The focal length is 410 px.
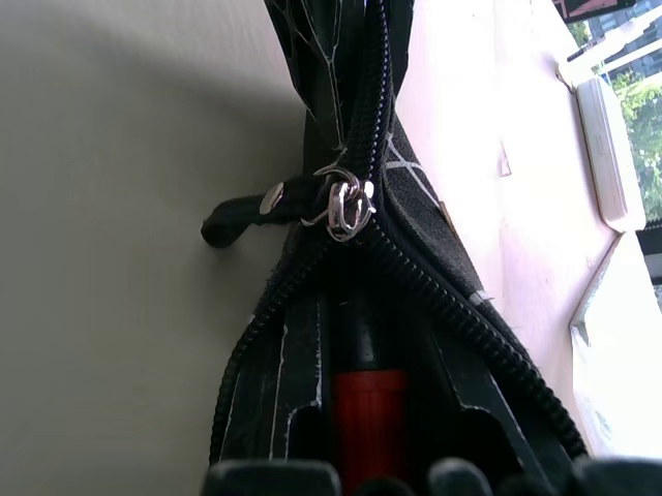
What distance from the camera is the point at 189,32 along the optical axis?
14.8 cm

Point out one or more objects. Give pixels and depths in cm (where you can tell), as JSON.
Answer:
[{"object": "red marker", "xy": [369, 417], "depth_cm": 6.5}, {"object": "black pull cord", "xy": [243, 214]}]

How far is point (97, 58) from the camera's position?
123 millimetres

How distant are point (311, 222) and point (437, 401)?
3.5cm

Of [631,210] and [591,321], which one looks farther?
[631,210]

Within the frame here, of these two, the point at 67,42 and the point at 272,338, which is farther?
the point at 67,42

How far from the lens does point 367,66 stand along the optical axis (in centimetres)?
7.5

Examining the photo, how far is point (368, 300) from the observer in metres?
0.074

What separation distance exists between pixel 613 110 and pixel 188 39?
0.542 meters

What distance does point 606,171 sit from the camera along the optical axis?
17.96 inches

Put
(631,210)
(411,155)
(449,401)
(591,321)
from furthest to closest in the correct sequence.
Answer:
(631,210) > (591,321) > (411,155) > (449,401)

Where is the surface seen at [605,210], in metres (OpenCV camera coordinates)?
(0.318, -0.043, 0.460)

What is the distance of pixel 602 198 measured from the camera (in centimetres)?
45.9

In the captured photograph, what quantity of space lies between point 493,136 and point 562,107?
0.245 meters

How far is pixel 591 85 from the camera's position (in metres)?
0.490

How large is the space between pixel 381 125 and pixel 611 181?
49.3 cm

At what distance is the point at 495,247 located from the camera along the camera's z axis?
27.6 cm

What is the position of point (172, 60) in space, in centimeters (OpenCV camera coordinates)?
(-5.3, -6.5, 14.0)
